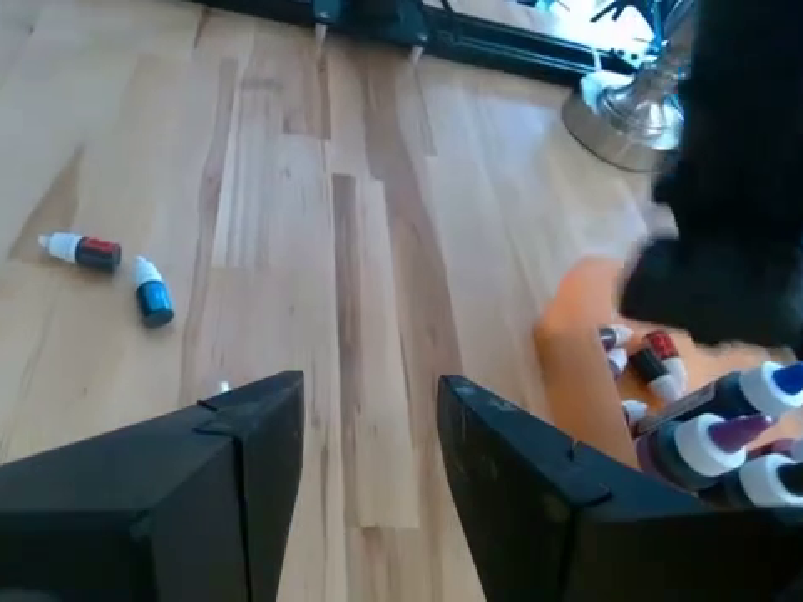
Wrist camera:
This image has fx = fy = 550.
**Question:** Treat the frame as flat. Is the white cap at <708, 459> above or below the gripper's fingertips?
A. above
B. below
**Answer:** B. below

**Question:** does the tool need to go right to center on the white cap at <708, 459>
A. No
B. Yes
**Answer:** B. Yes

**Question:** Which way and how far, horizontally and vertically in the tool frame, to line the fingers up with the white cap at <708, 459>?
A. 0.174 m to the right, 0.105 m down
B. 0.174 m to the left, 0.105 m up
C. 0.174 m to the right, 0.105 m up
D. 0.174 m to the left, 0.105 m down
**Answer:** A. 0.174 m to the right, 0.105 m down

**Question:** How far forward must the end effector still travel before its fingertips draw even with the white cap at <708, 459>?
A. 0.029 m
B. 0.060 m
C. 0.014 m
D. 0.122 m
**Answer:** D. 0.122 m

